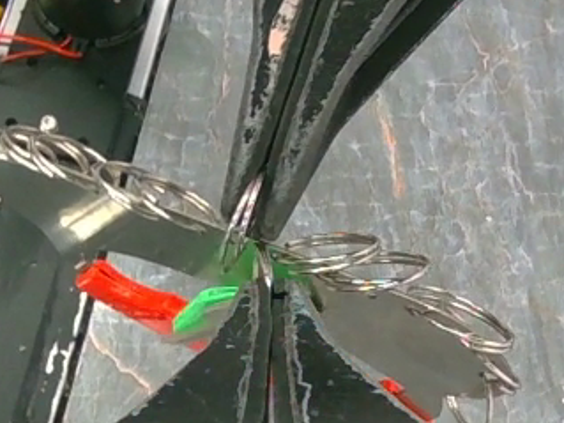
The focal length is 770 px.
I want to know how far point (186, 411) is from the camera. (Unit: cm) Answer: About 8.5 cm
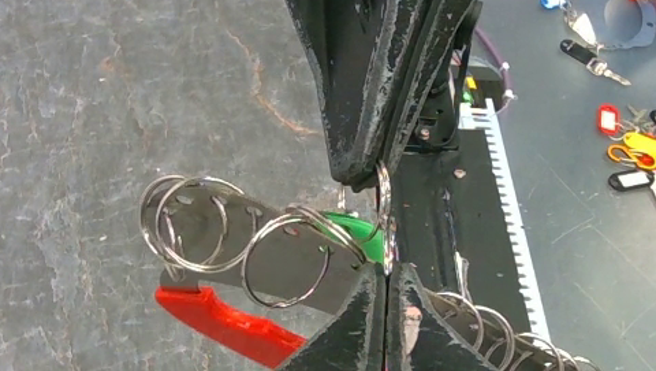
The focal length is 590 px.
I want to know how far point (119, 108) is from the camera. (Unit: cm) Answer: About 58.7 cm
